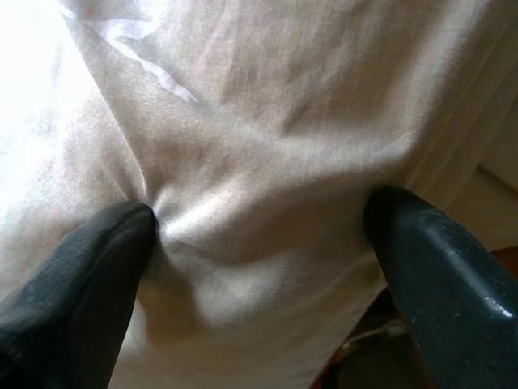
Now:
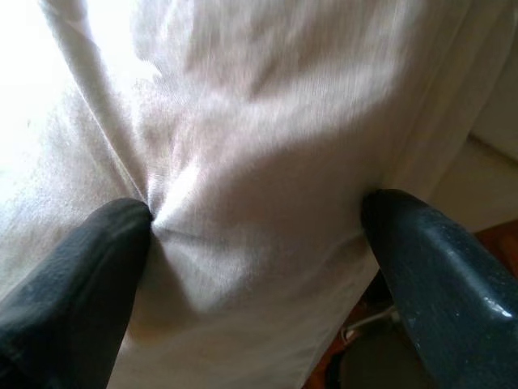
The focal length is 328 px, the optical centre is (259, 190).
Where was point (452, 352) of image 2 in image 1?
on the gripper
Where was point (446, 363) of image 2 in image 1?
on the gripper
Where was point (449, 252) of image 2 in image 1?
on the gripper
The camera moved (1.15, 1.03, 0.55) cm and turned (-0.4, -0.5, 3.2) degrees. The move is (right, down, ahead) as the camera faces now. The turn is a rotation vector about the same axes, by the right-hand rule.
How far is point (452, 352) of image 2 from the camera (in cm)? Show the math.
Same point in image 1: it moves with the camera, so can't triangulate
Estimated depth ≈ 6.3 cm
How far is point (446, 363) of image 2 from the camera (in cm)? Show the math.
Same point in image 1: it moves with the camera, so can't triangulate
Estimated depth ≈ 6.4 cm
